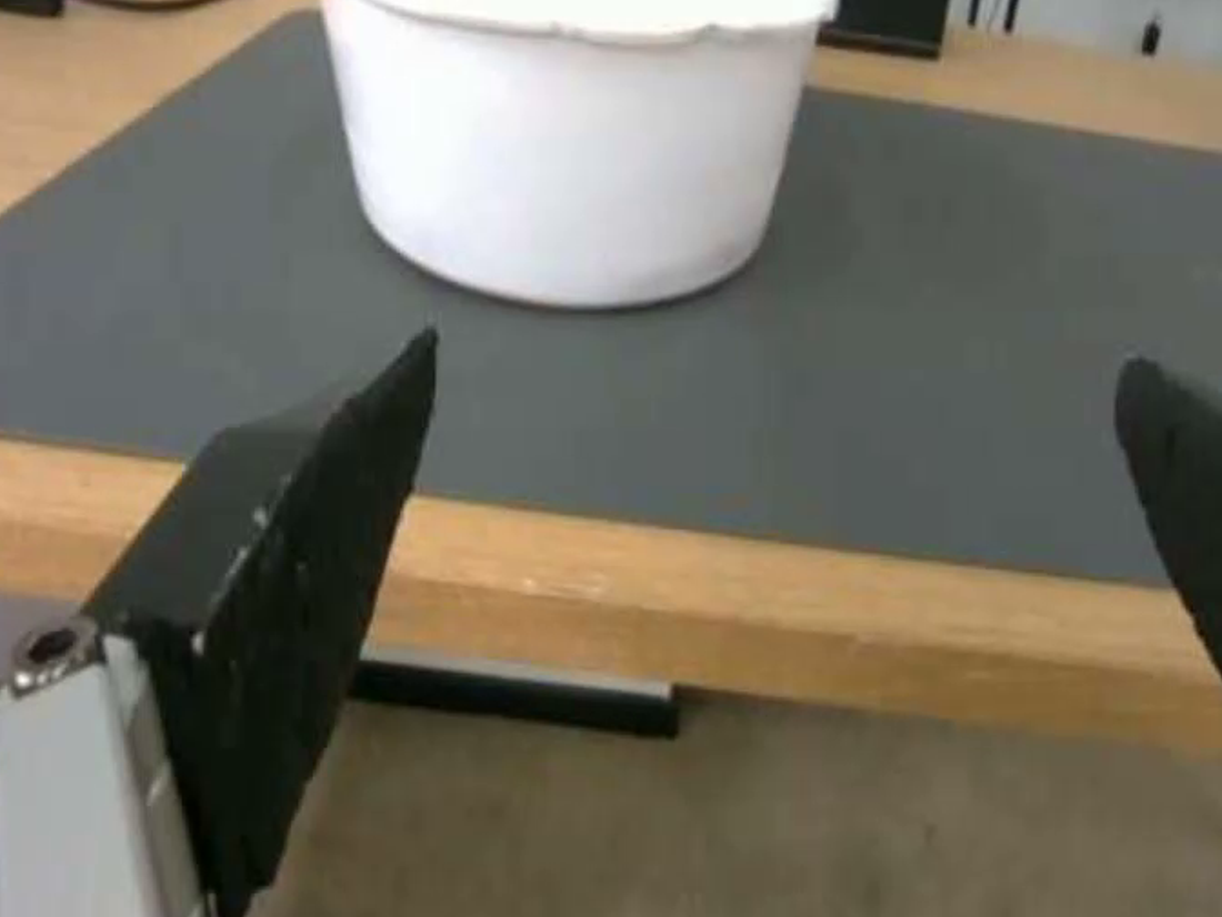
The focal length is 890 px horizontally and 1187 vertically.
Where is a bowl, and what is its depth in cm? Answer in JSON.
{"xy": [568, 95], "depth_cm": 31.4}
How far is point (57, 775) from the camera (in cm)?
6.6
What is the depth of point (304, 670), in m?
0.093
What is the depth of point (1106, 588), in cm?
28.5
